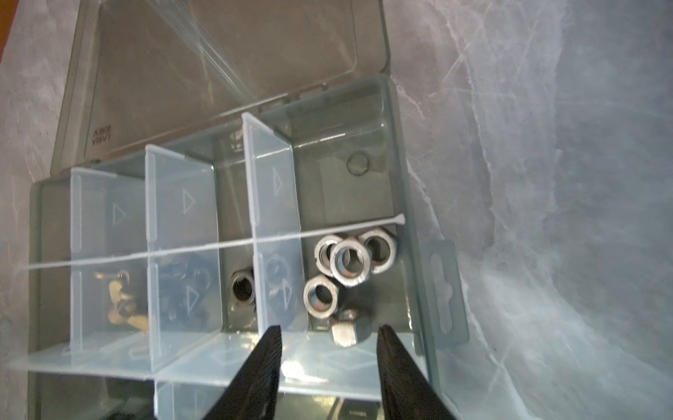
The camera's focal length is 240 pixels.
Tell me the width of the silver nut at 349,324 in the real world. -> ~2.5 centimetres
